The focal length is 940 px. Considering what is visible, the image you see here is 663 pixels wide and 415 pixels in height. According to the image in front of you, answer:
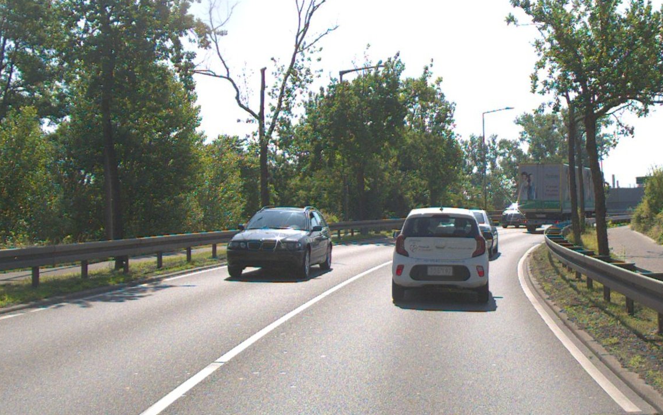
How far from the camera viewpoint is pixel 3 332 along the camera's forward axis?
1113 cm

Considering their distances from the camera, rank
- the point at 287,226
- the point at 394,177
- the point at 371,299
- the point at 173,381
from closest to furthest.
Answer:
the point at 173,381 → the point at 371,299 → the point at 287,226 → the point at 394,177

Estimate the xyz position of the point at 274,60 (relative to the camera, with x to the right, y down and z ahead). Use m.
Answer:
(-1.96, -4.83, 32.38)

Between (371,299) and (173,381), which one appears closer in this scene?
(173,381)

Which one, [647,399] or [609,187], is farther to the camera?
[609,187]

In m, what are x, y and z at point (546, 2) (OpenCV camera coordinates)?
(4.16, -3.80, 17.91)

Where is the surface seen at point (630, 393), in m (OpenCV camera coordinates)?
(2.45, 1.46, 7.55)

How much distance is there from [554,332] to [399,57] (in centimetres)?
3269

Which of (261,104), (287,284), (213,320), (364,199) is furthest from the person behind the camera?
(364,199)

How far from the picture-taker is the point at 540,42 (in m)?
18.4

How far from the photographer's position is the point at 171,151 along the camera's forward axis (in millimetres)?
34406

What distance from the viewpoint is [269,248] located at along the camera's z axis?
2024cm

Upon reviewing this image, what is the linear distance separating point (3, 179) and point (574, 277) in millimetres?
19863

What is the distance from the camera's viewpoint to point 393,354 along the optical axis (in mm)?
9634

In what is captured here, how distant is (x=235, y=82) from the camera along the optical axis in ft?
105

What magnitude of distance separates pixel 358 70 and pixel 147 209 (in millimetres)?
14604

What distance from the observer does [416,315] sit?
1312cm

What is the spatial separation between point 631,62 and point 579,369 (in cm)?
1071

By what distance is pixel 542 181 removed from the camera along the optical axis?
51441mm

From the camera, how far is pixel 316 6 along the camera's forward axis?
3300cm

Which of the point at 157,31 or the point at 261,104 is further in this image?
the point at 261,104

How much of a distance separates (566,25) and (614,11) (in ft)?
5.22

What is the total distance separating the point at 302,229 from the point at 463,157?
46831mm
